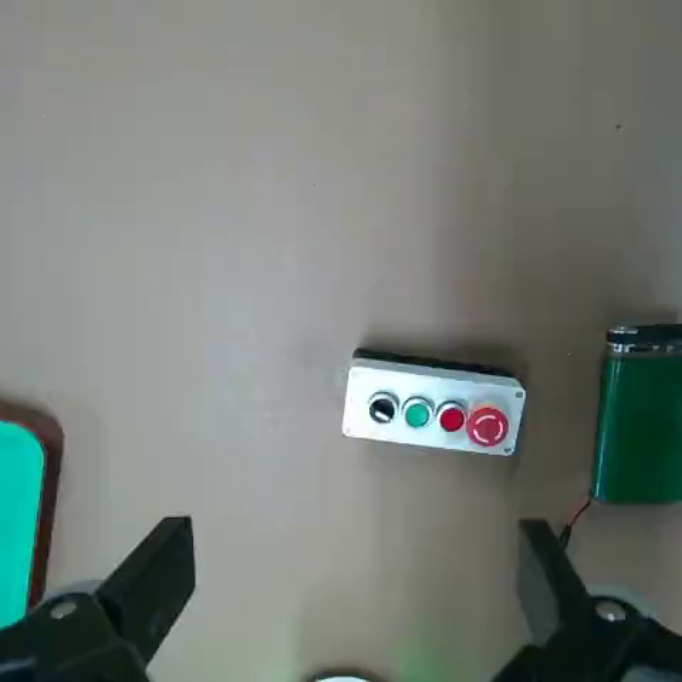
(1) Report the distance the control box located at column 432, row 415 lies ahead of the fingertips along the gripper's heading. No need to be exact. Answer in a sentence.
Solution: Along where the gripper points, the separation between its tips and the control box located at column 432, row 415 is 362 mm.
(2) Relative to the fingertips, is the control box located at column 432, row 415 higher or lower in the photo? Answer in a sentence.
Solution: The control box located at column 432, row 415 is higher in the photo.
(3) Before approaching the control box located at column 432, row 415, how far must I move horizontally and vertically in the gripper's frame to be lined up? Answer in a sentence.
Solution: In the gripper frame, pointing the fingers straight at the control box located at column 432, row 415 calls for a shift of 43 mm to the right and 58 mm down.
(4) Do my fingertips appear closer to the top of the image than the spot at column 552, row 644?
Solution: Yes.
